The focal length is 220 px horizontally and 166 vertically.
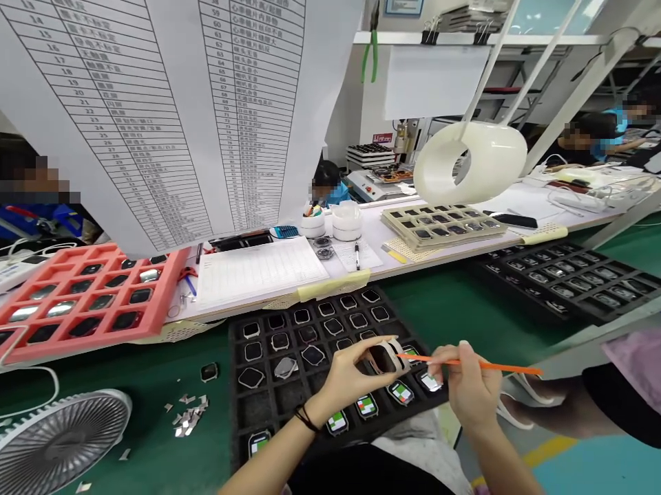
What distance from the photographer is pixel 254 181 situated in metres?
0.249

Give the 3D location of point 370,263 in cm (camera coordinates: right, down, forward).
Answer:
(10.5, 5.6, 57.2)

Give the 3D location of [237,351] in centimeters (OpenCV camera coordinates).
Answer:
(-22.0, 32.9, 52.0)

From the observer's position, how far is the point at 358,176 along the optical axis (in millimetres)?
1382

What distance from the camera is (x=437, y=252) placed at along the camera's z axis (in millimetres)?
612

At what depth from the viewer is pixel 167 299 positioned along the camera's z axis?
0.485 meters

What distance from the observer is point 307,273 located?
0.551m

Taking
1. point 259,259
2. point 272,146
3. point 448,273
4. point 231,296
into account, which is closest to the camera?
point 272,146

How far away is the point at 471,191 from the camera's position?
261 mm

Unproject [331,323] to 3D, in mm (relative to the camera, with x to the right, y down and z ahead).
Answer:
(4, 267, 574)

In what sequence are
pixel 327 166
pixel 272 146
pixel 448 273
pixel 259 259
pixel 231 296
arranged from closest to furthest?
pixel 272 146 < pixel 231 296 < pixel 259 259 < pixel 448 273 < pixel 327 166

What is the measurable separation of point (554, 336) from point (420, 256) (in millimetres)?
526

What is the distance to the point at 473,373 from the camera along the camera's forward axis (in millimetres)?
227

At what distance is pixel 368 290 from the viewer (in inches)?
25.90

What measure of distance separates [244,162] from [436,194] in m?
0.250

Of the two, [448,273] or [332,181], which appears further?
[332,181]

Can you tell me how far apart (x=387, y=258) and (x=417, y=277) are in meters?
0.227

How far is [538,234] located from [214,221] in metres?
0.889

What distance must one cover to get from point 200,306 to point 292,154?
46.1 cm

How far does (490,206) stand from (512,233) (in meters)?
0.211

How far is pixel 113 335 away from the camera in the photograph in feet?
1.340

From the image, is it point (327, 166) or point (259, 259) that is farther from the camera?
point (327, 166)
